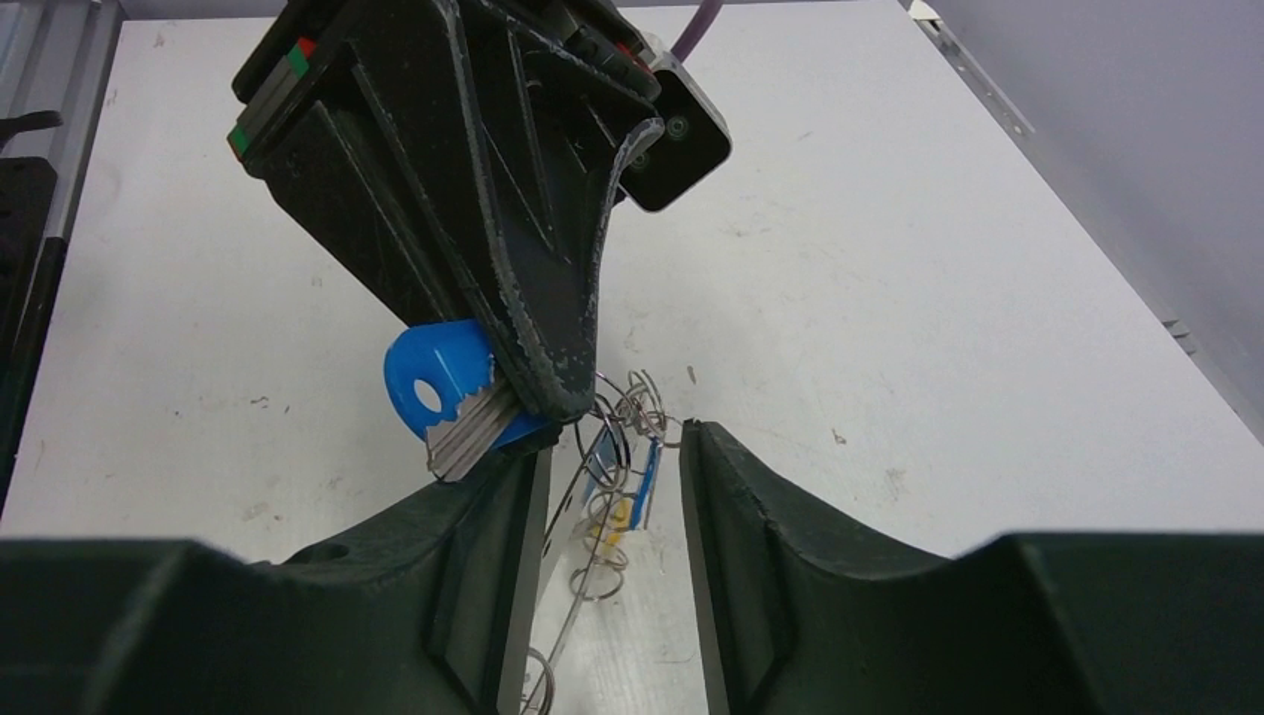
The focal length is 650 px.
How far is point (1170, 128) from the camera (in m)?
0.49
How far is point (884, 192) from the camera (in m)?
0.50
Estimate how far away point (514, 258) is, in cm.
11.0
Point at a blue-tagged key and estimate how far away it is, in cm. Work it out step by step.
Location: (440, 353)
Edges: (412, 328), (490, 449)
Size in pixels = sqrt((490 - 412)^2 + (449 - 328)^2) = 144 px
Real size ≈ 2.2 cm
Distance = focal length * real size / size in pixels = 650 * 2.2 / 144 = 9.9 cm
